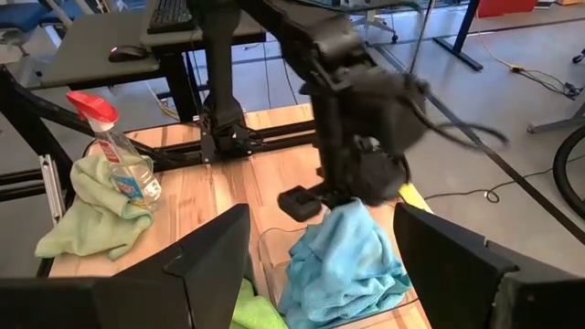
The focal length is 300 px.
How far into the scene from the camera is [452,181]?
1.862m

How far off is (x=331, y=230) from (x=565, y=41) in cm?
437.3

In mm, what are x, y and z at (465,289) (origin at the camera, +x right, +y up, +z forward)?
(39, -29, 68)

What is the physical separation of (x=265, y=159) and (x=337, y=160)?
17.02 inches

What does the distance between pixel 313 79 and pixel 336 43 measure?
0.154ft

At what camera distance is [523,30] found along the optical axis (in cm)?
354.9

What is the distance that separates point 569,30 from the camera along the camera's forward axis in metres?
3.513

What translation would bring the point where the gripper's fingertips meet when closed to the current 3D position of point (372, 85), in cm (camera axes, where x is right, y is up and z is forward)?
(6.2, 9.6, 18.2)

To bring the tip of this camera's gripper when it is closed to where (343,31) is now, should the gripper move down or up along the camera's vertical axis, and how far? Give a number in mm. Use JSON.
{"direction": "up", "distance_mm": 165}

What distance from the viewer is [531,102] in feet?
8.110

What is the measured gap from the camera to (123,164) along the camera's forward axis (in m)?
0.554

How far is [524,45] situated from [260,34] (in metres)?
3.551

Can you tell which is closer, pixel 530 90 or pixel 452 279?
pixel 452 279

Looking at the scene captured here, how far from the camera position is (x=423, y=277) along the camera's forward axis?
0.283 ft

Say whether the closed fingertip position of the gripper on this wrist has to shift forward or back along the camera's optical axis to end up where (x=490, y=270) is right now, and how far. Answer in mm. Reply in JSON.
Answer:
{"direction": "back", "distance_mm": 48}

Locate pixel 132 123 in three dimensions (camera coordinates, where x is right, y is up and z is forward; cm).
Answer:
(-126.6, 30.8, 224.3)

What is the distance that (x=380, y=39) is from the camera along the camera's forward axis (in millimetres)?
3330

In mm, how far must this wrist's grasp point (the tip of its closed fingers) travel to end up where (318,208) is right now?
248

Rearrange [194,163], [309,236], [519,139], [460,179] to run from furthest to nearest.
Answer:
[519,139], [460,179], [194,163], [309,236]

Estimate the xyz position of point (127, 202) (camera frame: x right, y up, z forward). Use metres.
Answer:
(-0.350, -0.078, 0.603)

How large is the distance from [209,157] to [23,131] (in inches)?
14.32

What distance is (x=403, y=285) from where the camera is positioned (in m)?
0.481

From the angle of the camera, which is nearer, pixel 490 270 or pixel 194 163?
pixel 490 270

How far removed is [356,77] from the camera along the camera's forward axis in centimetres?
31.1

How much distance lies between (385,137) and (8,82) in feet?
2.128

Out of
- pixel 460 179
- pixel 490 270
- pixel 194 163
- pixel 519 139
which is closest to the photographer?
pixel 490 270

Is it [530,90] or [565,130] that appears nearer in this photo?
[565,130]
